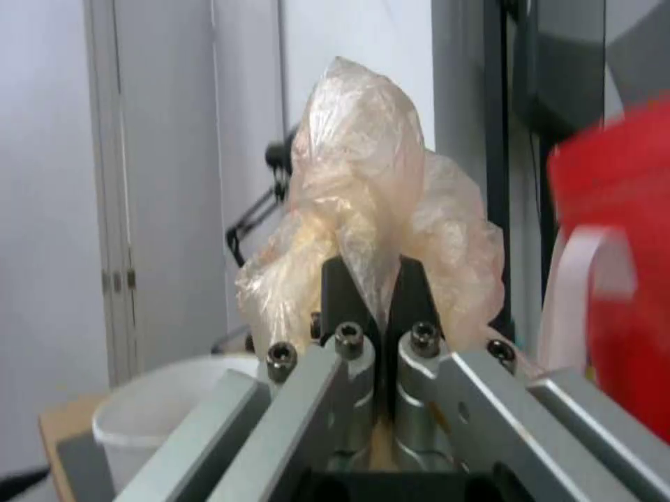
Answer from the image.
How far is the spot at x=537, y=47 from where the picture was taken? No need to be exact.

68 cm

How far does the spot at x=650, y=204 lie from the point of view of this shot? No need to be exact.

14 cm

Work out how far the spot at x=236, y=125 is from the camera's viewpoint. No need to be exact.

127 cm

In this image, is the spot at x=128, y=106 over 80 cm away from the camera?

yes

